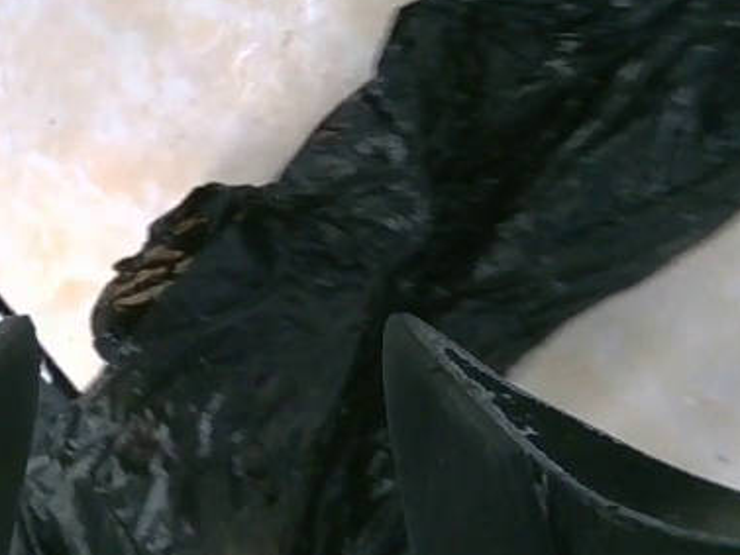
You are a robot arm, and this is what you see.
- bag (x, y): column 656, row 32
